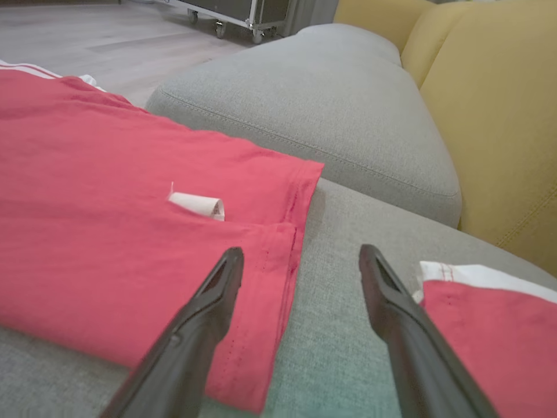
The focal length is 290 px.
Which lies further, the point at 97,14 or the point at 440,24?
the point at 97,14

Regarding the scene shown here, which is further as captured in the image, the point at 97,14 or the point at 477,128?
the point at 97,14

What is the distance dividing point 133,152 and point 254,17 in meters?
2.376

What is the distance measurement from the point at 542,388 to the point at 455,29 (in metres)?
1.351

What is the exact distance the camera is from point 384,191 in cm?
41.9

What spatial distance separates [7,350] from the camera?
10.3cm

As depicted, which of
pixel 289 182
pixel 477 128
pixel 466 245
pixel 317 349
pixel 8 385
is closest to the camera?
pixel 8 385

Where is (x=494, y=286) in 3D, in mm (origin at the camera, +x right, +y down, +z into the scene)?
(118, 42, 145)

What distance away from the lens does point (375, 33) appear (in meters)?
2.182

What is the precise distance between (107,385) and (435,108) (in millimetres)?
1028

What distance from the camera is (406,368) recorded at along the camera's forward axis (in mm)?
62

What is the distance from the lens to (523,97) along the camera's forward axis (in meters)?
0.439

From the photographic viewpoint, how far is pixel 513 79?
491mm

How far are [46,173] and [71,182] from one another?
0.017 meters

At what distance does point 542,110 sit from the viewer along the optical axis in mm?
384

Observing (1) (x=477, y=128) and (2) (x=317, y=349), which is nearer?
(2) (x=317, y=349)

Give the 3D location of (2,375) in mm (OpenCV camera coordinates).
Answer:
(-98, 58, 97)

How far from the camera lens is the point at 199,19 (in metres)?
2.656

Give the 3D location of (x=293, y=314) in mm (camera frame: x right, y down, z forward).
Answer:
(8, 55, 144)

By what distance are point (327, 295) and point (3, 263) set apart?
15.3cm

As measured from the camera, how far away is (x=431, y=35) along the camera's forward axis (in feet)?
4.491

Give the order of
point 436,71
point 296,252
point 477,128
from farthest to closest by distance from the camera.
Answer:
1. point 436,71
2. point 477,128
3. point 296,252

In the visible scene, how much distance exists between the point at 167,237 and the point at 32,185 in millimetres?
85
